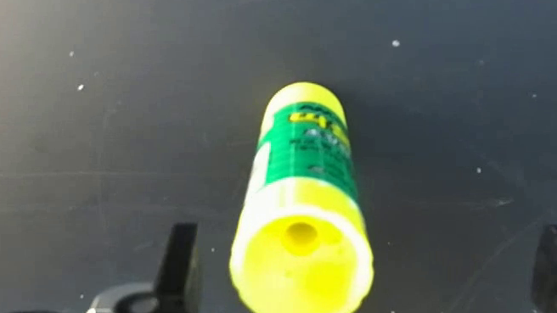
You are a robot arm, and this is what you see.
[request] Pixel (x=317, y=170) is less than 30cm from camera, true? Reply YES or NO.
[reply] YES
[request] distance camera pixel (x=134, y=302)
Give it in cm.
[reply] about 11.4cm
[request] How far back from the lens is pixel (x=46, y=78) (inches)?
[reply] about 9.4in
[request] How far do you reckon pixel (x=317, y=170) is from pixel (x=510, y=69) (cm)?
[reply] about 12.0cm
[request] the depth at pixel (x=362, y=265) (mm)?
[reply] about 130mm
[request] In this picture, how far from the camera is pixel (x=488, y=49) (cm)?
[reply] about 22.7cm
